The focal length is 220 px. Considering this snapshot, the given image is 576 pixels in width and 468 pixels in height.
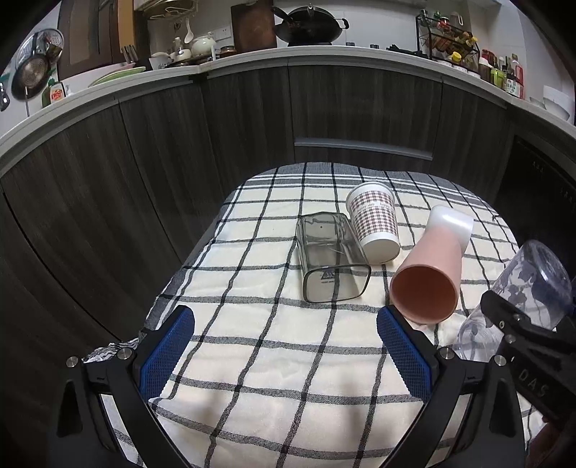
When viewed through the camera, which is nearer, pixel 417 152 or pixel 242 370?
pixel 242 370

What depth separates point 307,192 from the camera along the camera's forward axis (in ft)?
1.326

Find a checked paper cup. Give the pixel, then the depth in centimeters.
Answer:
(376, 223), 24.2 centimeters

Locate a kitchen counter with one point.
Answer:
[324, 54]

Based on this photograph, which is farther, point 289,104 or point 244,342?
point 289,104

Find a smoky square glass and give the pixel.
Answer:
(331, 259)

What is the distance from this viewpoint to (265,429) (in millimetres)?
134

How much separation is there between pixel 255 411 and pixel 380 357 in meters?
0.124

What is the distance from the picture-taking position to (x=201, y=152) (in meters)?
0.855

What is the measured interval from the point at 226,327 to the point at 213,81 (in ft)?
3.084

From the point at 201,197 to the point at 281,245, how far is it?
75.6 cm

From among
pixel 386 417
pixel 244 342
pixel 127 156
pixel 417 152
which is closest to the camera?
pixel 386 417

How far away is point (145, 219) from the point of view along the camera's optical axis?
61.2 centimetres

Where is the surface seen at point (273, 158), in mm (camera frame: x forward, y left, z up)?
(923, 53, 377)

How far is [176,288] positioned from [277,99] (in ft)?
2.600

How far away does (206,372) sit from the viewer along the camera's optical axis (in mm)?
175

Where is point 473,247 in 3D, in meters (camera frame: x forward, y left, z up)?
(0.266, -0.308, -0.004)

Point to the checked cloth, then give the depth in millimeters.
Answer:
(273, 360), 185 millimeters

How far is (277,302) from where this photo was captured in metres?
0.234

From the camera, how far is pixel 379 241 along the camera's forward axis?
23.2 centimetres

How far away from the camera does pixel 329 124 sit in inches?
30.03
